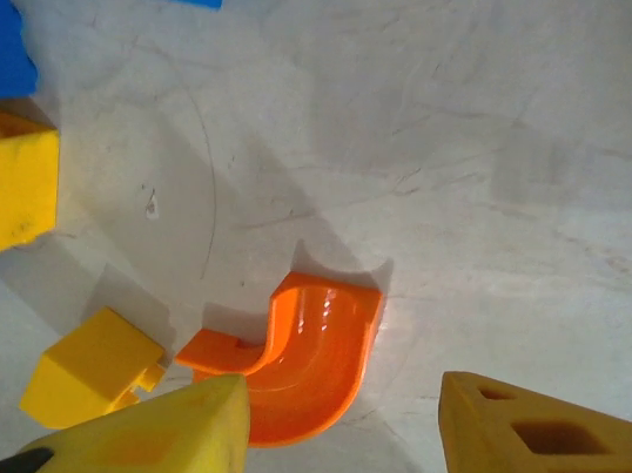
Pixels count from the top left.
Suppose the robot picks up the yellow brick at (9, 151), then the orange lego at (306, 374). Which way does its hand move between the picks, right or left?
right
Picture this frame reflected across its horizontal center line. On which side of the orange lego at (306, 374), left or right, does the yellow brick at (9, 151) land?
left
